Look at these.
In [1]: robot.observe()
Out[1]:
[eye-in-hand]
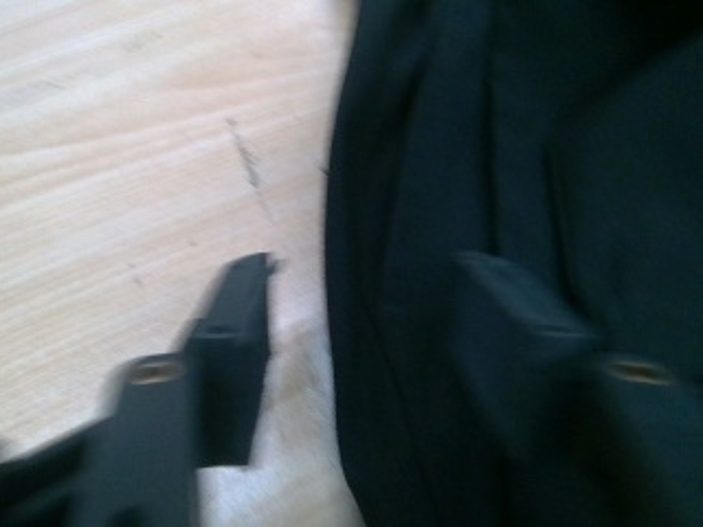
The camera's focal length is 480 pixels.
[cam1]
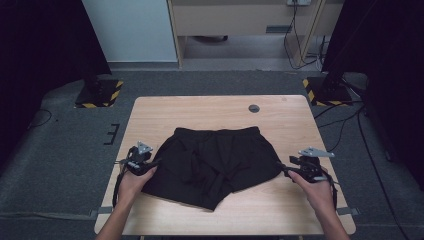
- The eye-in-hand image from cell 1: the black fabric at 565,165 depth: 13.9 centimeters
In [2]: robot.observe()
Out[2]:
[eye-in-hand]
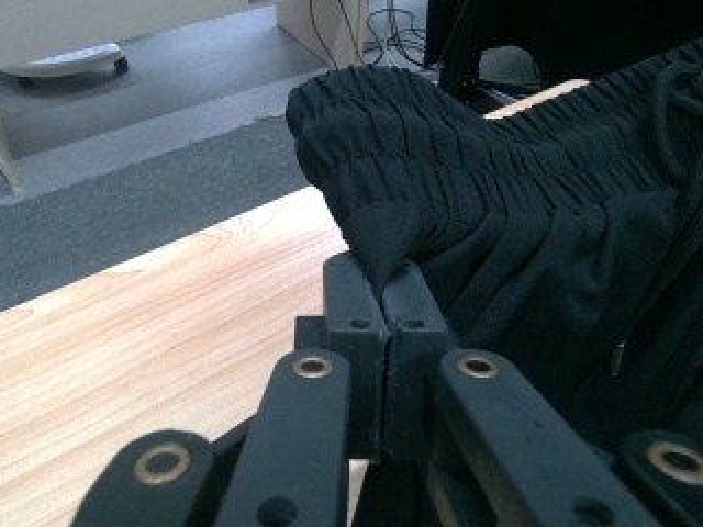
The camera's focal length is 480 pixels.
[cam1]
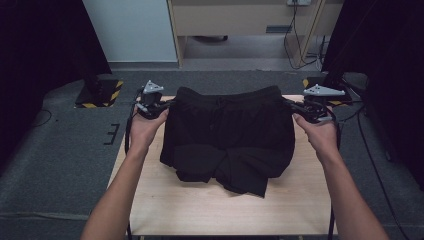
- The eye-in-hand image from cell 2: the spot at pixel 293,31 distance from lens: 184.3 centimeters
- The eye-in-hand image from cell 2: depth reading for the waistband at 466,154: 16.4 centimeters
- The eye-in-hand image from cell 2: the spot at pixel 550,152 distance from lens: 18.1 centimeters
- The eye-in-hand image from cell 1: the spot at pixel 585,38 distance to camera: 16.8 centimeters
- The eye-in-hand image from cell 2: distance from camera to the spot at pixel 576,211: 17.3 centimeters
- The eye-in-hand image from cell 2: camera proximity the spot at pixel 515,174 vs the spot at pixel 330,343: the spot at pixel 330,343
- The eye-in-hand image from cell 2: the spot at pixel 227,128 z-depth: 147.9 centimeters
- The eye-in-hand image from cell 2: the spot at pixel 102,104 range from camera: 152.3 centimeters
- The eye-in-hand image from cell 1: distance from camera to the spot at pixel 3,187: 14.9 centimeters
